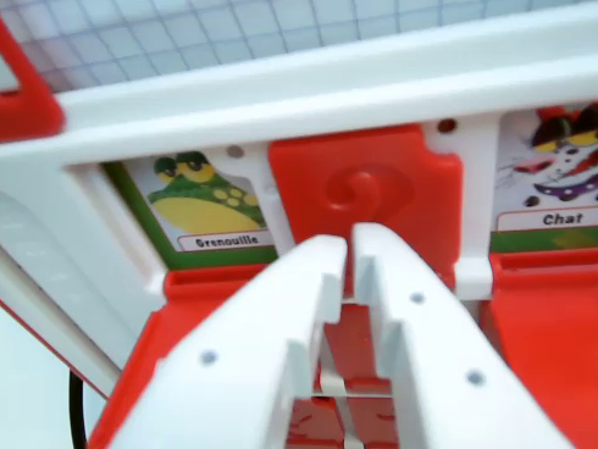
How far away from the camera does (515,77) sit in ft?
0.166

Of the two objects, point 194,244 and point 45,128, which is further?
point 194,244

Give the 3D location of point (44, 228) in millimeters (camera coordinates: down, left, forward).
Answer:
(1, 48, 81)

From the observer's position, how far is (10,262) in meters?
0.090

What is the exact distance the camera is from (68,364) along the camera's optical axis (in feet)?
0.373

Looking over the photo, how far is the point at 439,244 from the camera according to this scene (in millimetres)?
73

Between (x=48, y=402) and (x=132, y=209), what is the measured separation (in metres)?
0.149

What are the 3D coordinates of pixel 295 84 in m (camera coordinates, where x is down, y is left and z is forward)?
(-0.019, 0.000, 0.056)

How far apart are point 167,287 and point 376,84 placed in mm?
60

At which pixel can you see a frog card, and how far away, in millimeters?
(206, 205), 81 millimeters

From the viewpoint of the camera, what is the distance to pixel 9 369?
0.637 ft

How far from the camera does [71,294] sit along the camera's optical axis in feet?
0.313

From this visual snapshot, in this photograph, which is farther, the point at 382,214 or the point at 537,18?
the point at 382,214

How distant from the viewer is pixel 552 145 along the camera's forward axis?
64 mm

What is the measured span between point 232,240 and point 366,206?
0.032 meters

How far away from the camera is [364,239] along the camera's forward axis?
2.58 inches

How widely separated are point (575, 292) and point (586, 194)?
0.054 feet
